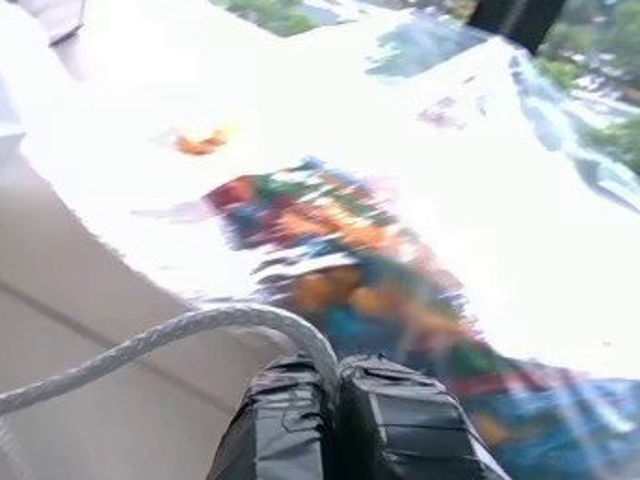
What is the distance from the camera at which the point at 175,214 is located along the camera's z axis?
0.294 meters

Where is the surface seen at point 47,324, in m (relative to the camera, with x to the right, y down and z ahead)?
(-0.090, 0.028, 0.236)

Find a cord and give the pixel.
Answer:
[2,402]

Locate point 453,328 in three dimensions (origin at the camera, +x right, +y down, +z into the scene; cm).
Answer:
(4.3, 2.9, 24.6)

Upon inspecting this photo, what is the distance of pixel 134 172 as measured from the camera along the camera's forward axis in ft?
1.018

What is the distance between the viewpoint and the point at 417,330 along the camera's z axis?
248mm

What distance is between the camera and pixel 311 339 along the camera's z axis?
99 mm

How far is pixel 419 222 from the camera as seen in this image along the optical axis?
281 mm

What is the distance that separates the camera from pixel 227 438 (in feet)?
0.258

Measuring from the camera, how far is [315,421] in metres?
0.076

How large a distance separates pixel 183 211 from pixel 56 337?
0.082 metres

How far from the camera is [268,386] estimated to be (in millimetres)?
86
